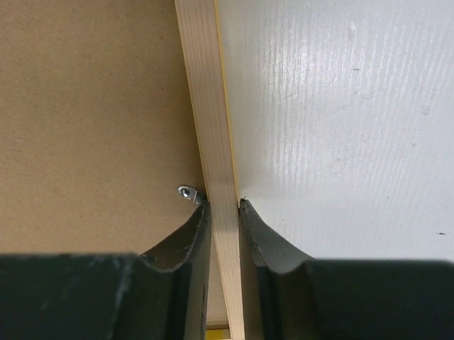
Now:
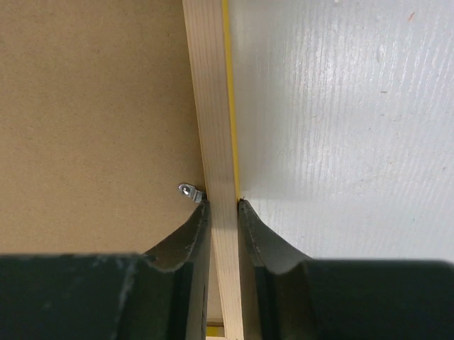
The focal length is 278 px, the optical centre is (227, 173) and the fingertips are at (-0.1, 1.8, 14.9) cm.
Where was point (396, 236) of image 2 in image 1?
[372, 215]
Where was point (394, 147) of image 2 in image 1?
[368, 125]
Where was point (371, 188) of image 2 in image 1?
[347, 166]
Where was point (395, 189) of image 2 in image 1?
[369, 167]
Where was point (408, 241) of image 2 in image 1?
[384, 219]
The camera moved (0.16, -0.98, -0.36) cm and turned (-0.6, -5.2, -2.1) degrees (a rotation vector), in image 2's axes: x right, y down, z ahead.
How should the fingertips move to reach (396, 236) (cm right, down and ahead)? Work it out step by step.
In image 1: (372, 215)
Lens distortion: small
Corrected for the turn = (372, 215) rotated by (0.6, 5.2, 2.1) degrees = (404, 220)
Shift in y = 220 − 236 = -16 px
Pixels from centre = 220 − 173 = 47 px
Depth = (focal length × move down − pixels from centre × move ahead) / shift = (278 × (-0.98) − 47 × (-0.36)) / (-16) = (-272.44 − (-16.92)) / (-16) = -255.52 / (-16) = 16.0 cm
Right of the camera ≈ 9.9 cm
Down from the camera ≈ 3.7 cm
Offset = (right, down, depth) − fingertips = (9.9, 3.7, 16.0) − (-0.1, 1.8, 14.9) = (10.0, 1.9, 1.1) cm
Would the fingertips close on that exact spot? no
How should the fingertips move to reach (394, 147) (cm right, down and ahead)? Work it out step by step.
In image 1: (368, 125)
Lens distortion: small
Corrected for the turn = (368, 125) rotated by (0.6, 5.2, 2.1) degrees = (404, 125)
Shift in y = 125 − 147 = -22 px
Pixels from centre = 125 − 173 = -48 px
Depth = (focal length × move down − pixels from centre × move ahead) / shift = (278 × (-0.98) − (-48) × (-0.36)) / (-22) = (-272.44 − 17.28) / (-22) = -289.72 / (-22) = 13.2 cm
Right of the camera = (x − centre x) × depth / focal length = (394 − 227) × 13.2 / 278 = 7.9 cm
Down from the camera = (y − centre y) × depth / focal length = (147 − 173) × 13.2 / 278 = -1.2 cm
Offset = (right, down, depth) − fingertips = (7.9, -1.2, 13.2) − (-0.1, 1.8, 14.9) = (8.0, -3.0, -1.7) cm
Would the fingertips close on that exact spot? no
